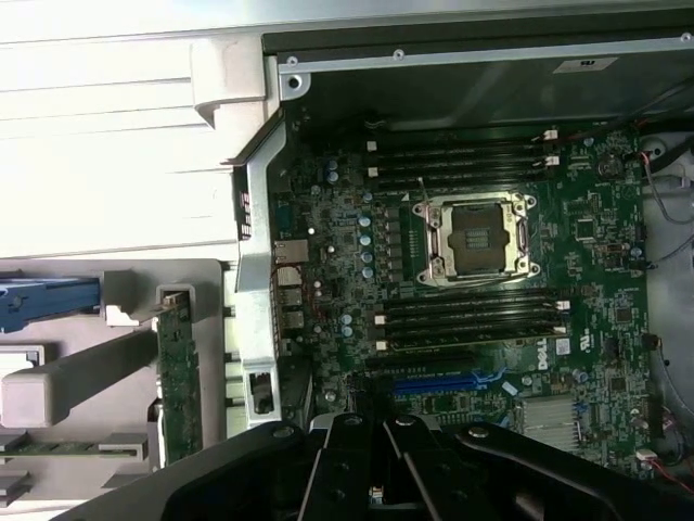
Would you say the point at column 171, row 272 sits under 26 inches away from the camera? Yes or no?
Yes.

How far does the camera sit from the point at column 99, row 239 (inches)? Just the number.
14.5

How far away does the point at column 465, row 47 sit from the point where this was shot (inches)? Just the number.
8.0

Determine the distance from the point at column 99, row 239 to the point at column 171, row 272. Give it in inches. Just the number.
2.8

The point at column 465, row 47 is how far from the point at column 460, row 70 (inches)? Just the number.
0.6

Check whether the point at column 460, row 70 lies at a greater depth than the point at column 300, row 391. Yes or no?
No.

